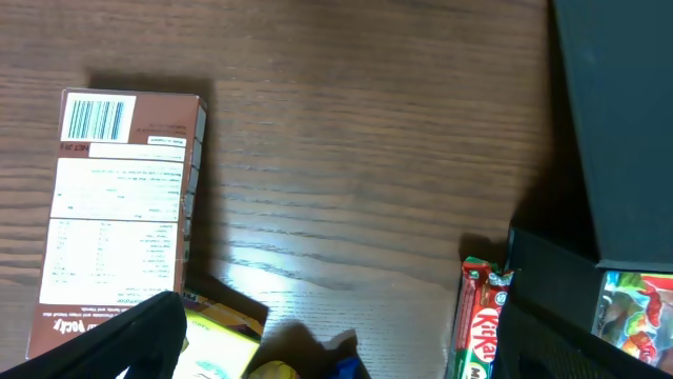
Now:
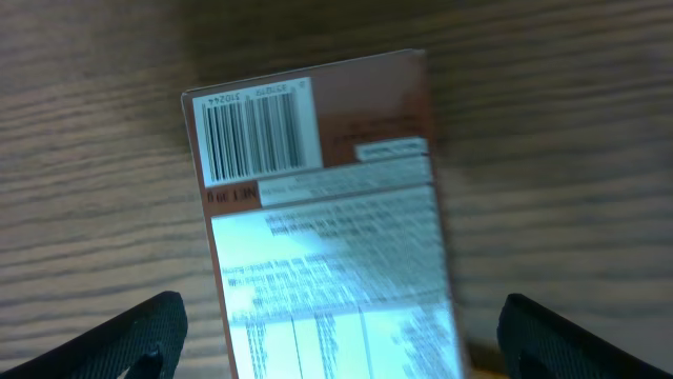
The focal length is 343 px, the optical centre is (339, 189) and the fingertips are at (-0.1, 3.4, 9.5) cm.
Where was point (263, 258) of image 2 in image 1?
[81, 184]
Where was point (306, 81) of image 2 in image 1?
[133, 98]
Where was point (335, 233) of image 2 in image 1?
[124, 178]
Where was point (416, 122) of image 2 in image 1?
[184, 130]
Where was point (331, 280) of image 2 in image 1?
[115, 203]
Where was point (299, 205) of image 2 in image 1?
[108, 160]
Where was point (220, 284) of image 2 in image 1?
[52, 195]
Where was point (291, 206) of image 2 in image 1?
[104, 159]
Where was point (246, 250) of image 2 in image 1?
[73, 178]
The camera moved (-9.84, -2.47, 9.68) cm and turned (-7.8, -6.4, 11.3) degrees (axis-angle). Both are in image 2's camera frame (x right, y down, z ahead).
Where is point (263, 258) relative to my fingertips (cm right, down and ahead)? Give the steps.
Match in image 1: (81, 184)
Lens distortion: small
With the camera's turn undone = (81, 184) rotated by (7.8, 6.4, -11.3) degrees = (135, 183)
Parallax in x = 135 - 263 = -128 px
Pixels from centre = 135 - 339 = -204 px
Depth = (focal length * move right - pixels from centre * move ahead) / parallax = (343 * (-9.84) - (-204) * 9.68) / (-128) = (-3375.12 - (-1974.72)) / (-128) = -1400.4 / (-128) = 10.9 cm
Right of the camera = (x - centre x) * depth / focal length = (263 - 339) * 10.9 / 343 = -2.4 cm
Down from the camera = (y - centre y) * depth / focal length = (258 - 189) * 10.9 / 343 = 2.2 cm
Offset = (right, down, depth) - fingertips = (-2.4, 2.2, 10.9) - (-0.1, 3.4, 9.5) = (-2.3, -1.2, 1.4) cm
Would the fingertips close on that exact spot? no
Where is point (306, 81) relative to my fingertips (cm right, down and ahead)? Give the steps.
Match in image 1: (133, 98)
Lens distortion: small
With the camera's turn undone = (133, 98) rotated by (7.8, 6.4, -11.3) degrees = (158, 92)
Parallax in x = 158 - 306 = -148 px
Pixels from centre = 158 - 339 = -181 px
Depth = (focal length * move right - pixels from centre * move ahead) / parallax = (343 * (-9.84) - (-181) * 9.68) / (-148) = (-3375.12 - (-1752.08)) / (-148) = -1623.04 / (-148) = 11.0 cm
Right of the camera = (x - centre x) * depth / focal length = (306 - 339) * 11.0 / 343 = -1.1 cm
Down from the camera = (y - centre y) * depth / focal length = (81 - 189) * 11.0 / 343 = -3.5 cm
Offset = (right, down, depth) - fingertips = (-1.1, -3.5, 11.0) - (-0.1, 3.4, 9.5) = (-1.0, -6.9, 1.5) cm
Would the fingertips close on that exact spot? no
